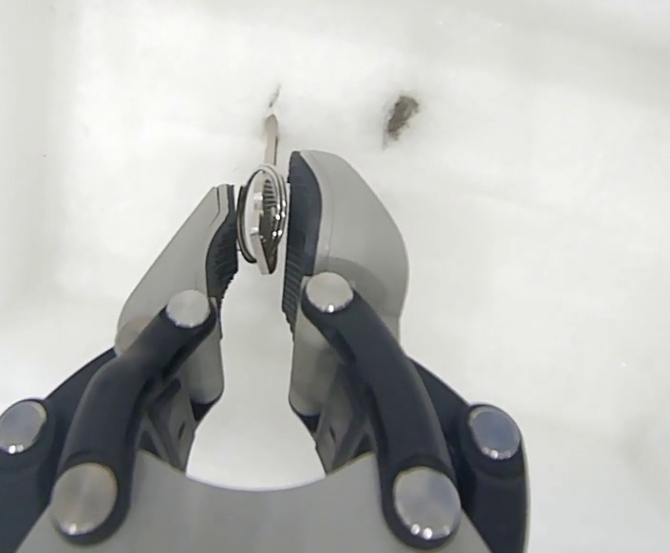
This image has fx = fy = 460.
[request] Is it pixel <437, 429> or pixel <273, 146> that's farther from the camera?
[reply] Pixel <273, 146>
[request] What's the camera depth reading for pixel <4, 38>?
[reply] About 96 mm
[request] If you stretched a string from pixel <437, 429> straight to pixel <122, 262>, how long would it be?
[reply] About 120 mm
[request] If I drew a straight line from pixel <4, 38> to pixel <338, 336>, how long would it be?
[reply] About 111 mm
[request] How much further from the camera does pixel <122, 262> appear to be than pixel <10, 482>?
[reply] About 84 mm
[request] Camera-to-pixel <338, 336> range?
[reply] About 79 mm
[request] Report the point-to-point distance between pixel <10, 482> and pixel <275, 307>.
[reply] About 102 mm
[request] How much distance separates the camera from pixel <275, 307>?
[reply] About 162 mm
